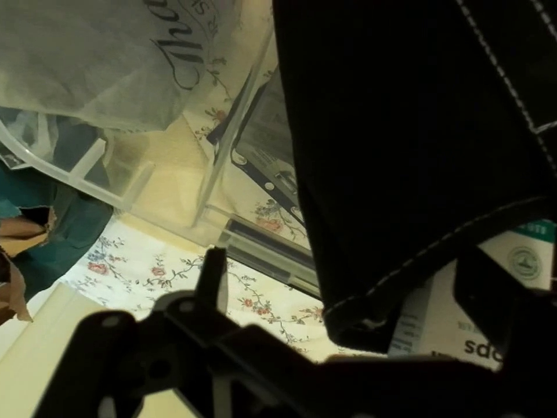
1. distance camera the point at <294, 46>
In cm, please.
The depth is 22.1 cm.
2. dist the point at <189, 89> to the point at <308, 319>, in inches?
About 18.1 in, straight-line.
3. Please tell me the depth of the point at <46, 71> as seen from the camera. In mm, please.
Close to 220 mm.
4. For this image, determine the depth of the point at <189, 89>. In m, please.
0.319 m, roughly.
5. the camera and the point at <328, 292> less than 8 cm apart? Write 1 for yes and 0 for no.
0
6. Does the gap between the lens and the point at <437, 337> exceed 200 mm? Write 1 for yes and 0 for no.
0
